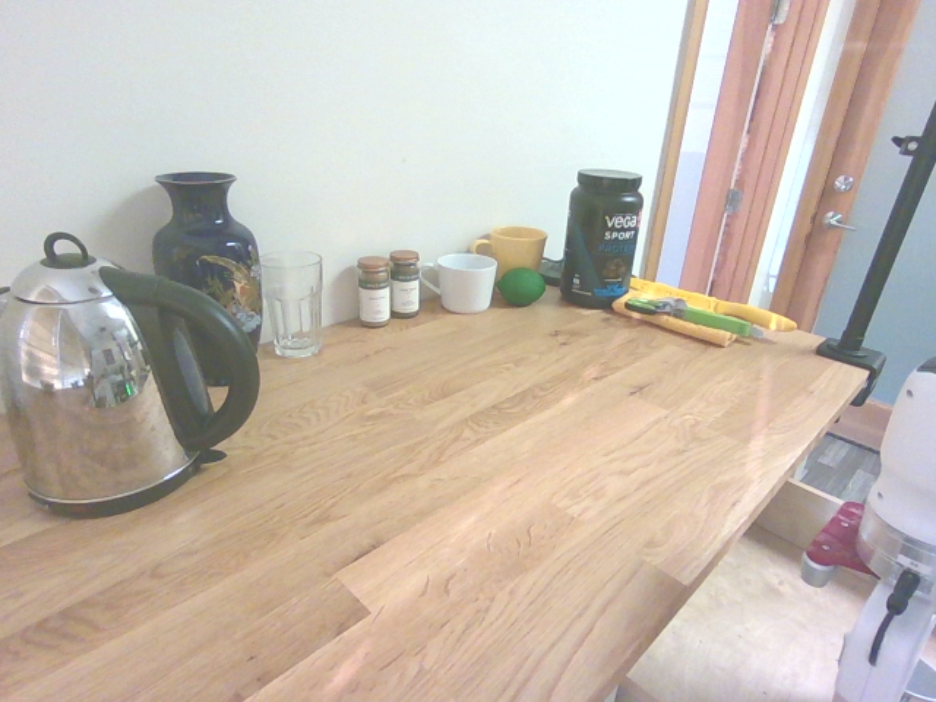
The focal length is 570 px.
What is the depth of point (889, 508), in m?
0.42
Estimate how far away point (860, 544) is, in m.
0.46
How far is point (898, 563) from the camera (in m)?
0.42
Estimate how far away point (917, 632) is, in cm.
39.4
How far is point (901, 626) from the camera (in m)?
0.40
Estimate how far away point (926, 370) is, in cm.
39.8
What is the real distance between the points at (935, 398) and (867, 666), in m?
0.20
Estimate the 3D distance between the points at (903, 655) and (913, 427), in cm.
15.5
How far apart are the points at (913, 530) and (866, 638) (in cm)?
8.4
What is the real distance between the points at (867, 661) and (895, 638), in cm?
2.6
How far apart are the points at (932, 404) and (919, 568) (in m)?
0.12
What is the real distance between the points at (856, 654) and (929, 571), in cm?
7.9
